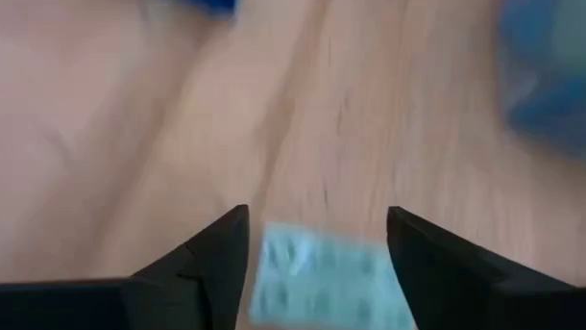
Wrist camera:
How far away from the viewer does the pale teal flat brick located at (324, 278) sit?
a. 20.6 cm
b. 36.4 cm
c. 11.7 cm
c. 11.7 cm
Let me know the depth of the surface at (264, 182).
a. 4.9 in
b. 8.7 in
a. 4.9 in
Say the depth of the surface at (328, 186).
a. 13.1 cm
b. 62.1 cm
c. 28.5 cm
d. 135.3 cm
a. 13.1 cm
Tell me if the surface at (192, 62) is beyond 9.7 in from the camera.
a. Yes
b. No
b. No
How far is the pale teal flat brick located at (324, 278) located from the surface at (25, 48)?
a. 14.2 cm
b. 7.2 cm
a. 14.2 cm
